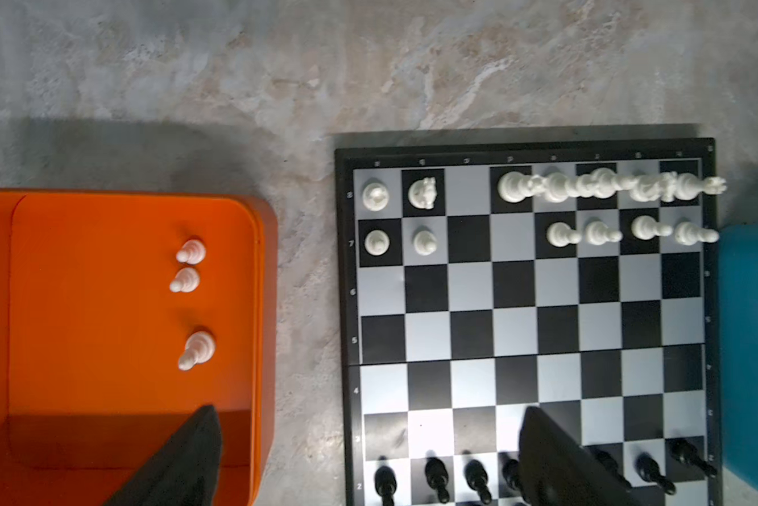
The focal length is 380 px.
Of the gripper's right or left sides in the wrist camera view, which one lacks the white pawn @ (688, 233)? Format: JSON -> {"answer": "left"}
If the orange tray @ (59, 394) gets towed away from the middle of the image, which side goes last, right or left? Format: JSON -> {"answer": "right"}
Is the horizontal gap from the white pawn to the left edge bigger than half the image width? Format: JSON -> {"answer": "yes"}
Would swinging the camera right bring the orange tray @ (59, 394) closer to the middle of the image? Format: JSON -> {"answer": "no"}
